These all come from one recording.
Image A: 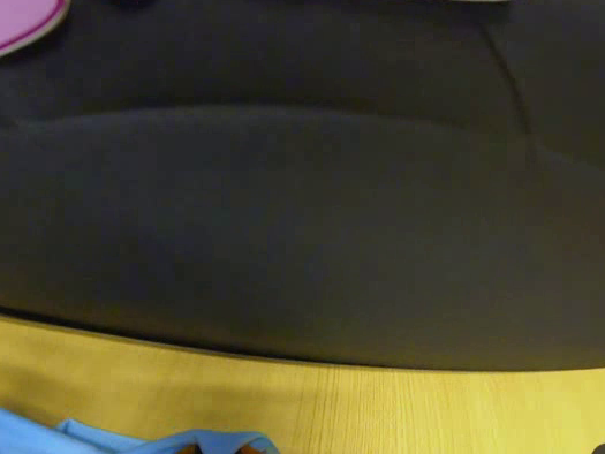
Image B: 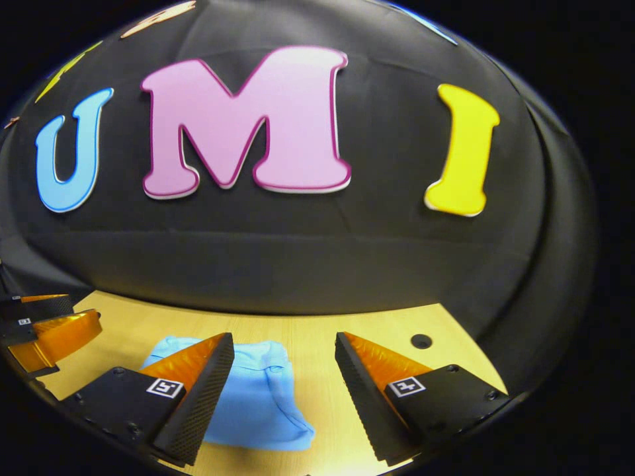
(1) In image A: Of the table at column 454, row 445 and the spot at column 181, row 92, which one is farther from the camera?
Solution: the table at column 454, row 445
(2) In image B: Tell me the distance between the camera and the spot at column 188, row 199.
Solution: around 28.5 cm
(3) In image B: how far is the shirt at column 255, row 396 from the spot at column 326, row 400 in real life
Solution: around 11.6 cm
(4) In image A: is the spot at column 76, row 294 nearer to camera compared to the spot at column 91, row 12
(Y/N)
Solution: N
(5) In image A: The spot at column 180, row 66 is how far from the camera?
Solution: around 15.7 cm
